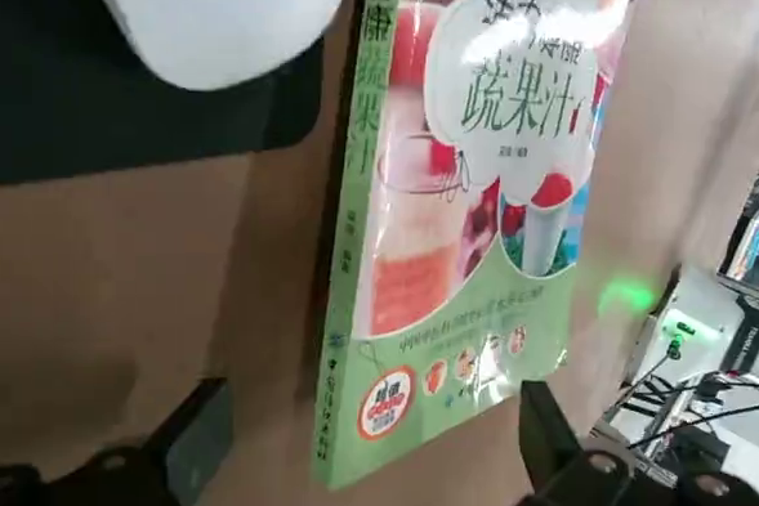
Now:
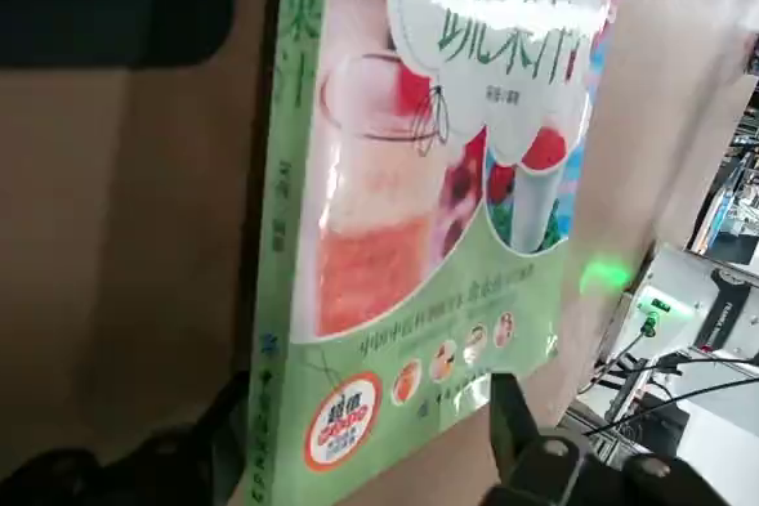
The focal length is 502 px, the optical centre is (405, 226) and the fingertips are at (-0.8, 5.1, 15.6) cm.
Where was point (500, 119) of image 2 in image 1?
[512, 169]
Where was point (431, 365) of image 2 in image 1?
[454, 364]
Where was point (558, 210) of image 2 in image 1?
[566, 240]
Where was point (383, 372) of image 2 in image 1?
[417, 367]
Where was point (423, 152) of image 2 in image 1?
[449, 200]
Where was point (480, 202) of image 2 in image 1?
[495, 235]
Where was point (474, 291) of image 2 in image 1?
[491, 307]
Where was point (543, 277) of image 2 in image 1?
[552, 297]
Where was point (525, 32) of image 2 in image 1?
[531, 102]
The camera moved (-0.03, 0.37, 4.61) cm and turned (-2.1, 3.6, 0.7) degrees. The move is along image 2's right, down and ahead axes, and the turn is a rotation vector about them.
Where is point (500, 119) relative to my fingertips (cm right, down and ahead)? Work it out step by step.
Match in image 1: (512, 169)
Lens distortion: small
With the camera's turn undone = (512, 169) rotated by (2.1, -3.6, -0.7) degrees = (479, 150)
Shift in y = 150 - 119 = 31 px
Pixels from centre = 150 - 226 = -76 px
Depth = (focal length * move down - pixels from centre * move ahead) / shift = (502 * 0.37 - (-76) * 4.61) / 31 = (185.74 - (-350.36)) / 31 = 536.1 / 31 = 17.3 cm
Right of the camera = (x - centre x) * depth / focal length = (500 - 405) * 17.3 / 502 = 3.3 cm
Down from the camera = (y - centre y) * depth / focal length = (119 - 226) * 17.3 / 502 = -3.7 cm
Offset = (right, down, depth) - fingertips = (3.3, -3.7, 17.3) - (-0.8, 5.1, 15.6) = (4.1, -8.8, 1.7) cm
Is that point where the fingertips would close? no
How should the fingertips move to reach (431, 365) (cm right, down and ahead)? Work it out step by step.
Match in image 1: (454, 364)
Lens distortion: small, but the point shifts too little to triangulate reliably
Depth ≈ 17.4 cm
Right of the camera = (x - centre x) * depth / focal length = (431 - 405) * 17.4 / 502 = 0.9 cm
Down from the camera = (y - centre y) * depth / focal length = (365 - 226) * 17.4 / 502 = 4.8 cm
Offset = (right, down, depth) - fingertips = (0.9, 4.8, 17.4) - (-0.8, 5.1, 15.6) = (1.7, -0.3, 1.8) cm
Is that point where the fingertips would close? no
